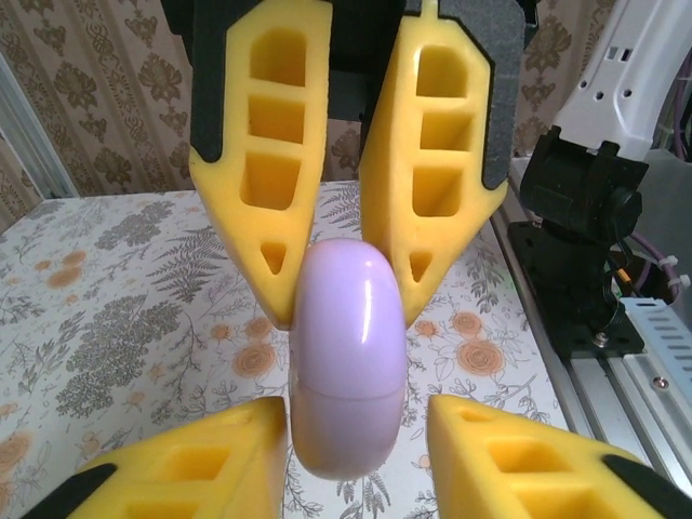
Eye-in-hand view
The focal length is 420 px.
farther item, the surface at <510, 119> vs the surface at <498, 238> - the surface at <498, 238>
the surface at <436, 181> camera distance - 9.0 cm
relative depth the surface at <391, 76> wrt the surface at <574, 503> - 3.4 cm
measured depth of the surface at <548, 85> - 61.0 cm
